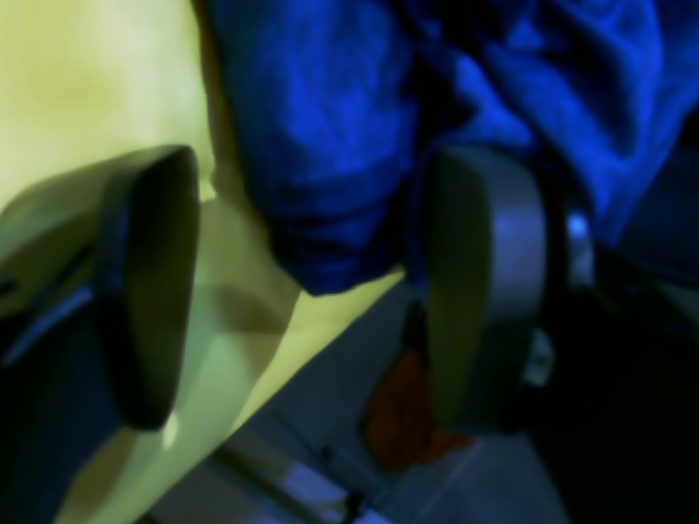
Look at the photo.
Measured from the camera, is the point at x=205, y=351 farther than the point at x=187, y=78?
yes
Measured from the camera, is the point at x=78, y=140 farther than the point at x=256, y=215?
no
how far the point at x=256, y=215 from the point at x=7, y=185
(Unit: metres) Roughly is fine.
0.05
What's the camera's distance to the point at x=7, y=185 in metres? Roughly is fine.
0.10
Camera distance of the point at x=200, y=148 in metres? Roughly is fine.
0.11
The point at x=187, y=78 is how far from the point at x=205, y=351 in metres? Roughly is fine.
0.06
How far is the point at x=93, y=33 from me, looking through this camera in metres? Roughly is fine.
0.10
